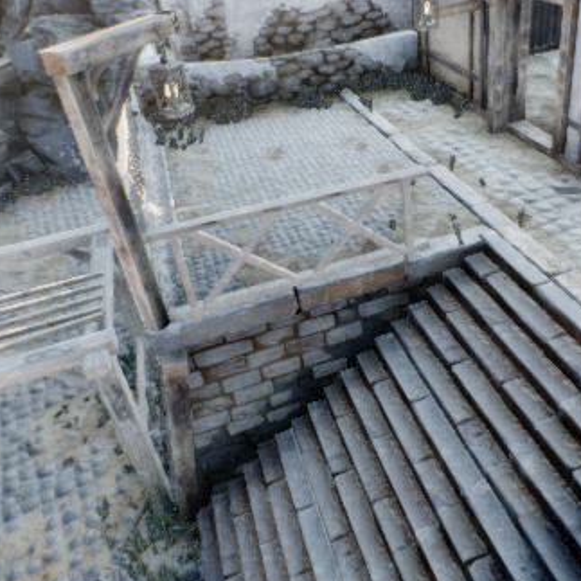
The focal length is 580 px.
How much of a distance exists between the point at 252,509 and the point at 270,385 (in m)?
1.53

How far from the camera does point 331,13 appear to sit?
452 inches

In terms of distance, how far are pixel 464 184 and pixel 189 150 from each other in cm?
519

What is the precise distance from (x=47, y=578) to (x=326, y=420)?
415cm

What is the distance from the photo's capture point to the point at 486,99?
9.52 metres

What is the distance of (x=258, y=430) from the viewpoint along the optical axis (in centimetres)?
777

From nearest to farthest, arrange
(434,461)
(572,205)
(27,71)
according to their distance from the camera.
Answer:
1. (434,461)
2. (572,205)
3. (27,71)

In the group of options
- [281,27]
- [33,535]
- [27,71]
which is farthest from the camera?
[27,71]

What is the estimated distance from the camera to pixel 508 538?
5.11 m

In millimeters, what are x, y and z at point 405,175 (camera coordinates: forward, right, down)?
(6025, 1259, -1260)

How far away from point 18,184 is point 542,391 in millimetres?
17513

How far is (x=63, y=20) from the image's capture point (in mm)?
17524

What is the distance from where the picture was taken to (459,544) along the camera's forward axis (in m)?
5.35

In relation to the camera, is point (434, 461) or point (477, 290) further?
point (477, 290)

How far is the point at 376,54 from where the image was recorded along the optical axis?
1155cm

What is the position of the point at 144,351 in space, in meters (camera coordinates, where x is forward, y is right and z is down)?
(10.17, -2.40, 0.96)

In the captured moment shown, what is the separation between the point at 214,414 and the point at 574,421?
164 inches

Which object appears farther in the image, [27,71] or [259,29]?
[27,71]

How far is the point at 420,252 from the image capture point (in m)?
6.82

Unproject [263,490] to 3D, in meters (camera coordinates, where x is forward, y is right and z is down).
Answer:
(7.71, -0.29, 2.48)

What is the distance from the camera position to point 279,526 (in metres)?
7.07

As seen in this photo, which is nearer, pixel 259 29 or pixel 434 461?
pixel 434 461

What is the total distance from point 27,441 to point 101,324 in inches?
149
